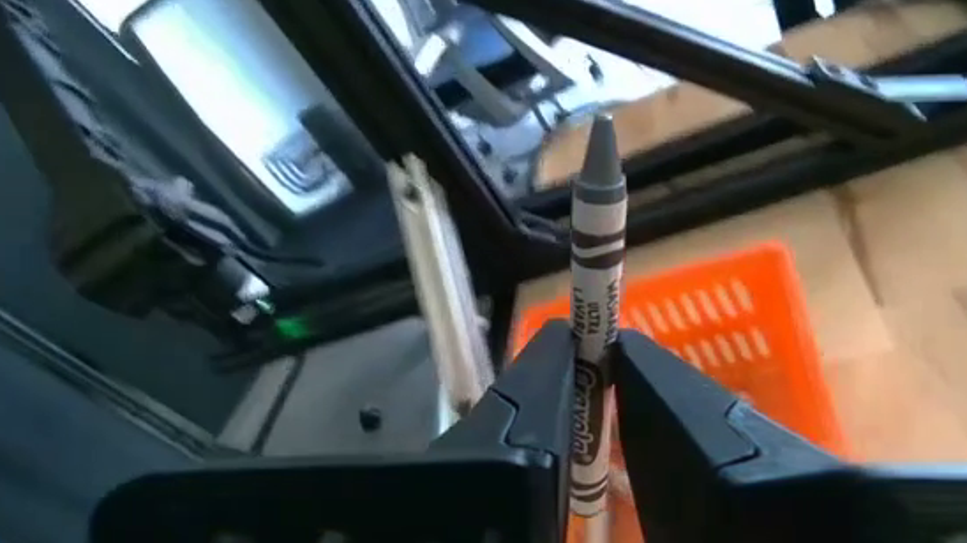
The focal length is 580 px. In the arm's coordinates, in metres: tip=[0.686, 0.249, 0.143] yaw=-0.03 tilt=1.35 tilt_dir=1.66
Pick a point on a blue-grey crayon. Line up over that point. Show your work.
Blue-grey crayon: pixel (599, 215)
Spot straight below the gripper: (607, 349)
Error right in the image ≈ 0.012 m
Error up in the image ≈ -0.002 m
Image right, in the arm's axes = (cos(yaw), sin(yaw)) = (cos(-0.03), sin(-0.03)) = (1.000, -0.030)
Image up, in the arm's axes = (-sin(yaw), cos(yaw)) = (0.030, 1.000)
Move = error right · image right + error up · image up = 0.012 · (1.000, -0.030) + (-0.002) · (0.030, 1.000) = (0.012, -0.002) m
Target = tip + move = (0.686, 0.249) + (0.012, -0.002) = (0.698, 0.247) m
Distance to move = √(0.012² + (-0.002)²) = 0.012 m
Already lined up (within 0.02 m)? 0.012 < 0.02, so yes
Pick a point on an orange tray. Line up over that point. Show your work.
Orange tray: pixel (720, 309)
Spot straight below the gripper: (607, 349)
Error right in the image ≈ 0.016 m
Error up in the image ≈ 0.094 m
Image right, in the arm's axes = (cos(yaw), sin(yaw)) = (cos(-0.03), sin(-0.03)) = (1.000, -0.030)
Image up, in the arm's axes = (-sin(yaw), cos(yaw)) = (0.030, 1.000)
Move = error right · image right + error up · image up = 0.016 · (1.000, -0.030) + 0.094 · (0.030, 1.000) = (0.019, 0.094) m
Target = tip + move = (0.686, 0.249) + (0.019, 0.094) = (0.705, 0.343) m
Distance to move = √(0.019² + 0.094²) = 0.096 m
Already lined up (within 0.02 m)? 0.096 ≥ 0.02, so no
